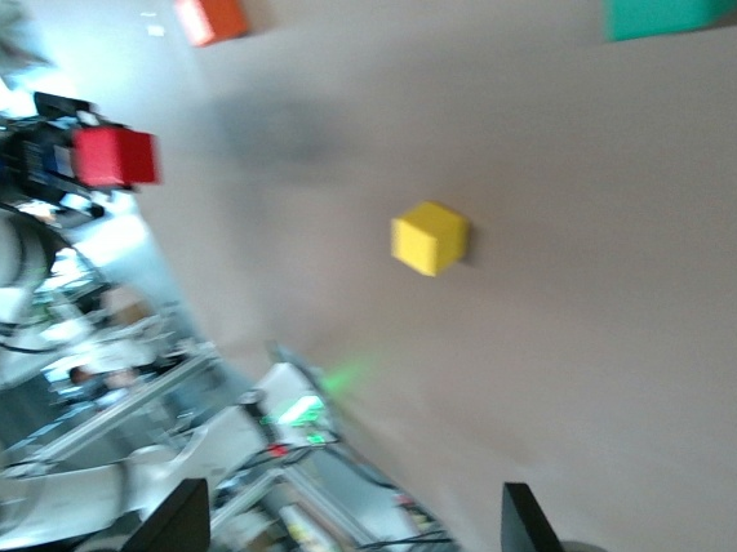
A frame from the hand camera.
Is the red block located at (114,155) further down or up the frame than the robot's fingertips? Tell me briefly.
In the frame, the red block located at (114,155) appears further up.
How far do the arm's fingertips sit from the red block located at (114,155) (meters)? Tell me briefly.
Close to 0.444m.
